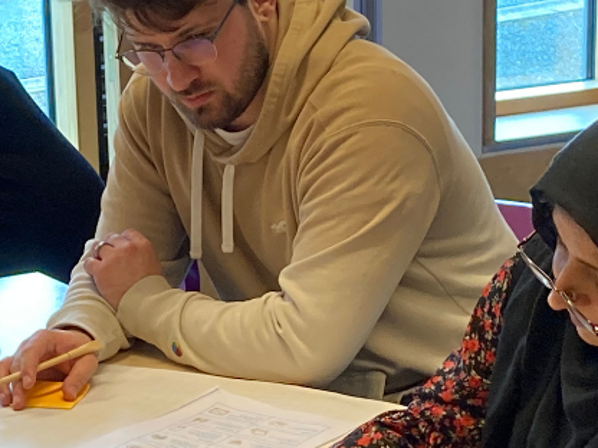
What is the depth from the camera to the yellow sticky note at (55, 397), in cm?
142.6
